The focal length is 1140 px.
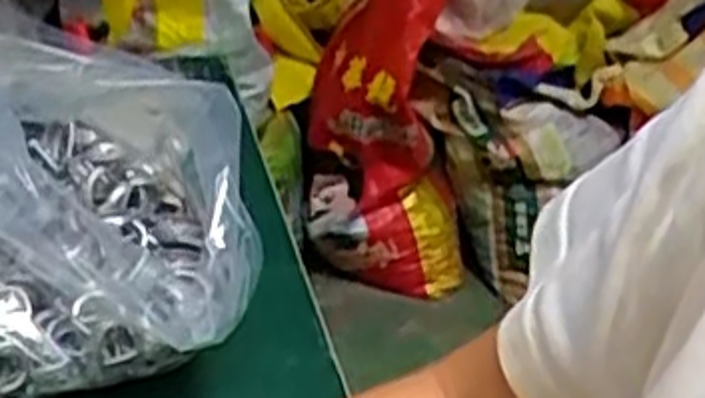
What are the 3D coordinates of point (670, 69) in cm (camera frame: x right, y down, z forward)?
(50.0, -20.4, 188.0)

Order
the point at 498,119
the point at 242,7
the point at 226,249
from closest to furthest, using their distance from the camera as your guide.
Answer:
the point at 226,249
the point at 242,7
the point at 498,119

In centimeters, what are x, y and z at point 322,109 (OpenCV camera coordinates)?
(-4.7, -13.9, 179.0)

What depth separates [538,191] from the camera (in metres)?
1.910

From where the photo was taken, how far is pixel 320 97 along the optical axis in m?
1.807

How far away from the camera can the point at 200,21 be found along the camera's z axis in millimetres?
1645

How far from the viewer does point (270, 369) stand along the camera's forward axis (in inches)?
21.74

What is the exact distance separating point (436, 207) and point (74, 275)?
1435mm

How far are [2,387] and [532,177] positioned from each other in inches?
58.37

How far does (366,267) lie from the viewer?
76.46 inches

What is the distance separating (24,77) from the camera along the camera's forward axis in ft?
1.665

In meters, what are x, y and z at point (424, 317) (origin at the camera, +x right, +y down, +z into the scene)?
(0.119, 0.196, 1.908)

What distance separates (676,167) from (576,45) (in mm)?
1663

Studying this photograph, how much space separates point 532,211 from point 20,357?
149.6 centimetres

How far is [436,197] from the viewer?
190.3cm

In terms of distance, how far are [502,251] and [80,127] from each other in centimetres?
145.2

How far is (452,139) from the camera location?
187.9 cm

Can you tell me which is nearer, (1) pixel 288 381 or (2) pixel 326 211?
(1) pixel 288 381

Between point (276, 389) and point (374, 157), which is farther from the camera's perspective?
point (374, 157)

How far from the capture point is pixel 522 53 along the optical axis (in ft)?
6.137

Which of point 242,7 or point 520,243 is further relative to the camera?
point 520,243

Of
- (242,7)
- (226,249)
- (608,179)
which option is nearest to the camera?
(608,179)

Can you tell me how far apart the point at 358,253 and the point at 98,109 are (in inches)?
53.69
